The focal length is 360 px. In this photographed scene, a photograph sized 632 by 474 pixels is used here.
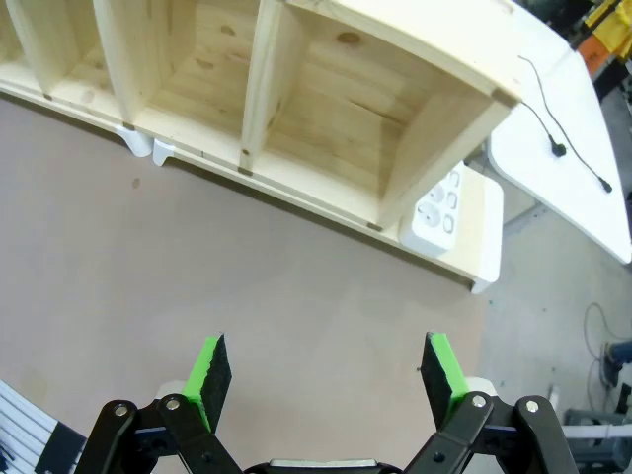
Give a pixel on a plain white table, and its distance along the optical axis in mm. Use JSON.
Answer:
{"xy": [553, 197], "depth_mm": 729}

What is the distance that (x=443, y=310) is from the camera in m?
0.54

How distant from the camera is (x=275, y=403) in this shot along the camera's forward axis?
430 millimetres

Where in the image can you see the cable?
(560, 150)

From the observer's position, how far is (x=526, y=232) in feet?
6.16

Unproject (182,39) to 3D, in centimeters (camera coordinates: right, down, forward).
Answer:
(-20.0, -30.7, 44.9)

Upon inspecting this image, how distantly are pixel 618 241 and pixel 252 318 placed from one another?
1.00m

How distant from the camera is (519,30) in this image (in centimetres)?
105.8

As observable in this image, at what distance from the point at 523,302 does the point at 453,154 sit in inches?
68.72

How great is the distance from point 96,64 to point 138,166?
0.20 meters

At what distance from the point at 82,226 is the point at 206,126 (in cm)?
23.2

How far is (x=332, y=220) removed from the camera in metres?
0.54

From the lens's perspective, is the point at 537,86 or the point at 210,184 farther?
the point at 537,86

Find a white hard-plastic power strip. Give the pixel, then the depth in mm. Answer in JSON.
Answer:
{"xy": [436, 211], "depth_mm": 482}

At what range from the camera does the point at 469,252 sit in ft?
1.71

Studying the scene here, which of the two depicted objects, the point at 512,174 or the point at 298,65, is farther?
the point at 512,174

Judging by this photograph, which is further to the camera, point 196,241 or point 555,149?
point 555,149

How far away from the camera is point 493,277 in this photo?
513mm

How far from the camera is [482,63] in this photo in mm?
229

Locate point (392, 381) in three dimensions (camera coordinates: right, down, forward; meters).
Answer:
(0.108, 0.194, 0.476)
